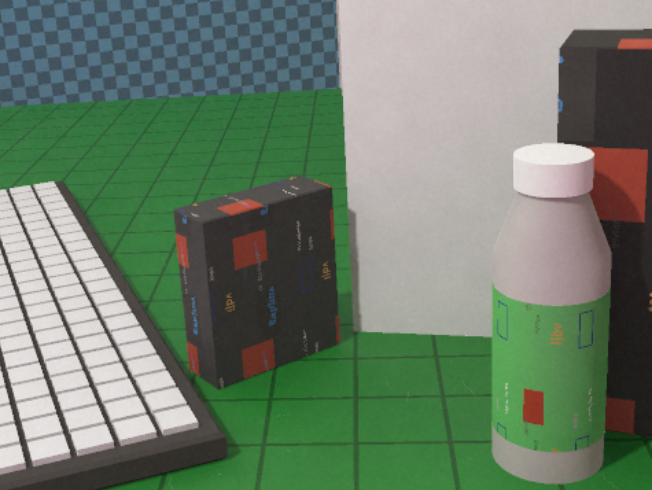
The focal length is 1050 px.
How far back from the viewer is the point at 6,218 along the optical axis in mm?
741

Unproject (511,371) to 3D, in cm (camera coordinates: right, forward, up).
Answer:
(7.4, 43.0, -5.1)

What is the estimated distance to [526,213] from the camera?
41.1 centimetres

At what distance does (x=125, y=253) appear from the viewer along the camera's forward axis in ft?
2.34

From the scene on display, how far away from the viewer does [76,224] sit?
0.72m

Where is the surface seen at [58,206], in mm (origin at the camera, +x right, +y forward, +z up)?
(-197, 761, 28)

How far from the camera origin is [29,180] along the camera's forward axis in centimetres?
88.9

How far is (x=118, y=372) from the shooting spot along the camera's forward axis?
1.672ft

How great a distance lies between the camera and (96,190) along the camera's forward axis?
2.798 feet

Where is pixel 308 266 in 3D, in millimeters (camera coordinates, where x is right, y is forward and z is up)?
(-9, 539, -11)

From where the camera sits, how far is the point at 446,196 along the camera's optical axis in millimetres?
544

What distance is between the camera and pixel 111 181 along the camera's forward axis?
2.862 feet
